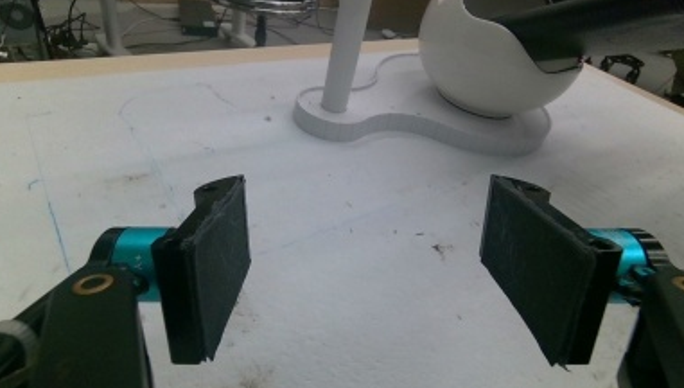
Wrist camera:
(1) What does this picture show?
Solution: An open black-and-teal robot gripper faces a scuffed white tabletop, with a rounded white bowl-like container and a white post on a curvy base at the far side.
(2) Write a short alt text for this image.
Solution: Open robot gripper over a white table with a rounded white container on a stand.
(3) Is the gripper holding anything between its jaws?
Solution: No, the jaws are empty.
(4) Along the viewing direction, how far away is the bowl located at column 482, row 65 (inches)? Use a full sentence.
Solution: Relative to the camera, the bowl located at column 482, row 65 sits at a depth of 11.5in.
(5) Which is farther from the spot the photo was taken from, point column 379, row 229 or point column 541, row 70? Use a full sentence.
Solution: Ranking point column 379, row 229 and point column 541, row 70 by depth, the farther comes out as point column 541, row 70.
(6) Need depth of point column 264, row 194 from the camera. [inches] Use a full sentence.
Solution: The photo places point column 264, row 194 at a depth of 9.0in.
